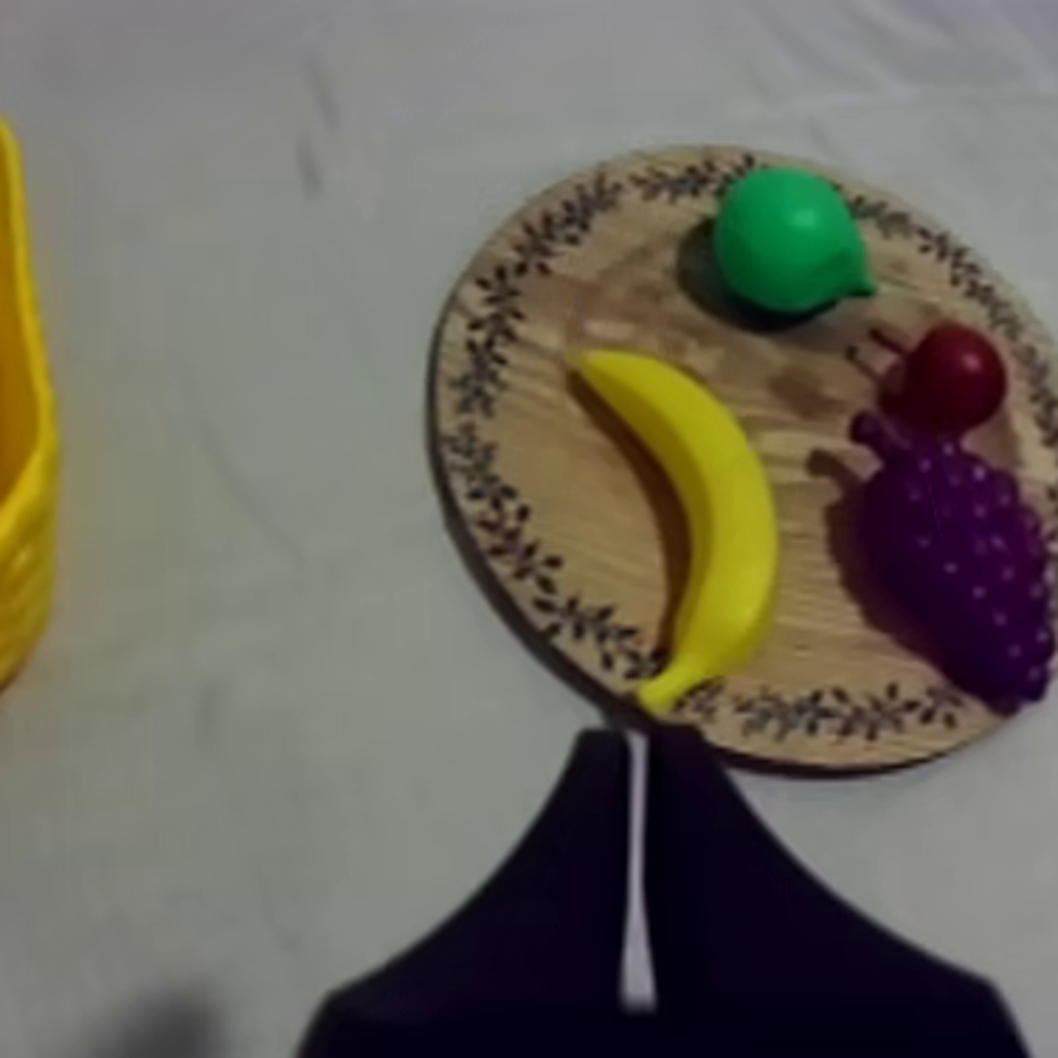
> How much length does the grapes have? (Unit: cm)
10.6 centimeters
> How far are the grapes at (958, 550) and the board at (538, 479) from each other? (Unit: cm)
17.1 centimeters
